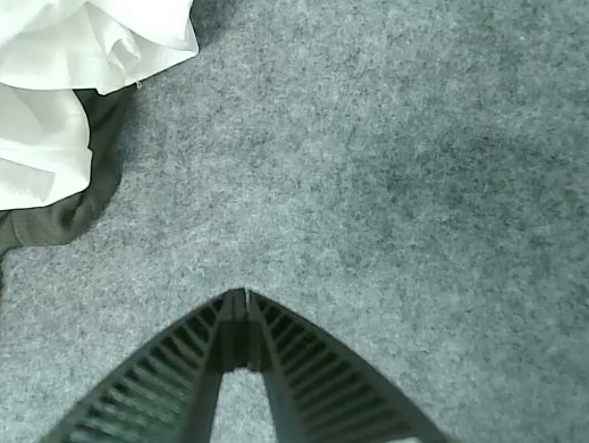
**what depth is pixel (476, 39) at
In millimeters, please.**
211 millimeters from the camera.

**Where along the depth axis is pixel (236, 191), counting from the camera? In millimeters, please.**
The depth is 221 millimeters.

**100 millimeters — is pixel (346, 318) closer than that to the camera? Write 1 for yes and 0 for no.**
0

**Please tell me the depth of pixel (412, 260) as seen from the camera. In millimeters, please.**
Depth: 213 millimeters.

